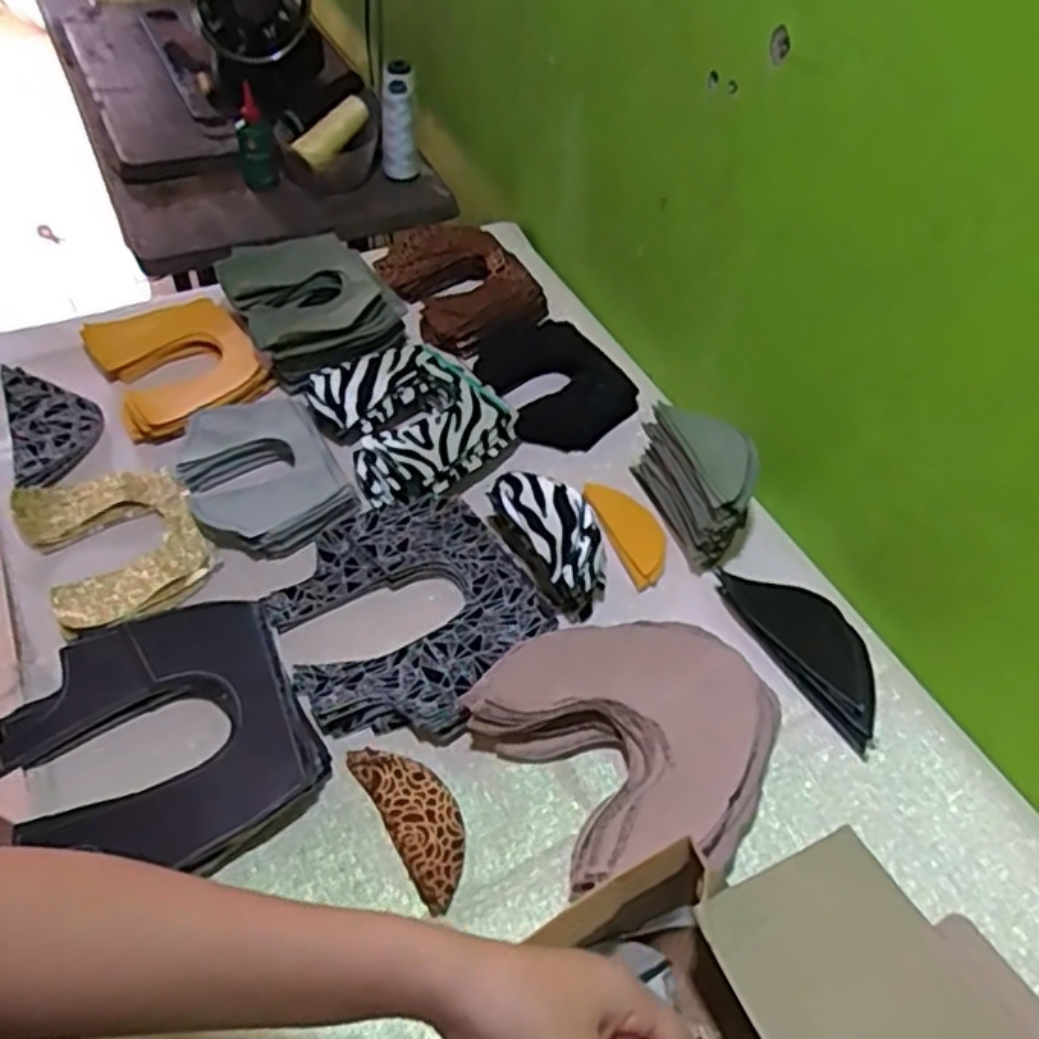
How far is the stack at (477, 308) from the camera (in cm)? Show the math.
Opposite edges: (396, 233), (476, 351)
Actual size: about 15.3 cm
Size in pixels = sqrt((476 - 396)^2 + (351 - 233)^2) = 143 px
Focal length: about 860 px
Distance = focal length * actual size / size in pixels = 860 * 15.3 / 143 = 92.0 cm
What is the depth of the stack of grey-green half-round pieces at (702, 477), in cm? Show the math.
Opposite edges: (733, 425), (691, 568)
Actual size: about 12.6 cm
Size in pixels = sqrt((733 - 691)^2 + (568 - 425)^2) = 149 px
Distance = focal length * actual size / size in pixels = 860 * 12.6 / 149 = 72.7 cm
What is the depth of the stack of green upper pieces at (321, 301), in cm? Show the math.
Opposite edges: (244, 326), (376, 271)
Actual size: about 14.3 cm
Size in pixels = sqrt((376 - 244)^2 + (326 - 271)^2) = 143 px
Distance = focal length * actual size / size in pixels = 860 * 14.3 / 143 = 86.0 cm
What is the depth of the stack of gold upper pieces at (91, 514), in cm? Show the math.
Opposite edges: (21, 537), (187, 493)
Actual size: about 13.9 cm
Size in pixels = sqrt((187 - 21)^2 + (537 - 493)^2) = 172 px
Distance = focal length * actual size / size in pixels = 860 * 13.9 / 172 = 69.5 cm
